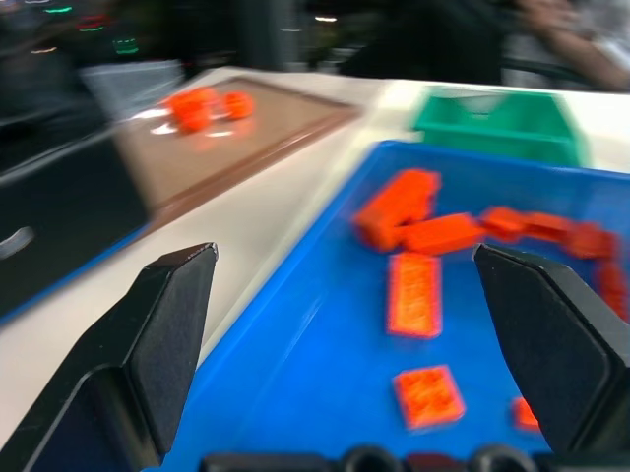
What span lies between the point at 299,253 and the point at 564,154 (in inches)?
9.62

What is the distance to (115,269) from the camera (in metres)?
0.332

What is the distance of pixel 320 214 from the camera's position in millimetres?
287

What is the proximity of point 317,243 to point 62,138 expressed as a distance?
0.642 feet

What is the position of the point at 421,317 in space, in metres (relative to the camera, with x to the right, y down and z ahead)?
(0.071, 0.052, 0.256)

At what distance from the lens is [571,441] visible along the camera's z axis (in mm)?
65

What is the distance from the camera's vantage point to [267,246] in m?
0.343

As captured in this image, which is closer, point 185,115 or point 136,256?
point 136,256

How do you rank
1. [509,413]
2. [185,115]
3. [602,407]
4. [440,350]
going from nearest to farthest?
[602,407] → [509,413] → [440,350] → [185,115]

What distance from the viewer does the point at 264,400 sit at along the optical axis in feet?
0.760

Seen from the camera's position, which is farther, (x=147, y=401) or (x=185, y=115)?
(x=185, y=115)

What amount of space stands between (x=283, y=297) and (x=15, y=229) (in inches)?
7.39

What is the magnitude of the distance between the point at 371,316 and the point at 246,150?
283mm

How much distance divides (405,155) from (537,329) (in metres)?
0.310

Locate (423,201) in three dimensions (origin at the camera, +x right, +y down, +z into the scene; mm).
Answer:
(93, -32, 330)

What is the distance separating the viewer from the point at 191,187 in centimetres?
40.5

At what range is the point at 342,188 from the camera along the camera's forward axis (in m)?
0.314

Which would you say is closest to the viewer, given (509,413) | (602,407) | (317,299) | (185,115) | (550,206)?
(602,407)

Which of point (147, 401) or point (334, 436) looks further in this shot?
point (334, 436)

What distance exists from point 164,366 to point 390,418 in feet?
0.592

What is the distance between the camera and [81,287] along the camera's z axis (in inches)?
12.52

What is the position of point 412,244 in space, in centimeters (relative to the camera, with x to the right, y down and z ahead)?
(7.9, 0.4, 30.8)

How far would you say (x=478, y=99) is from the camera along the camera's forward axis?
440 millimetres
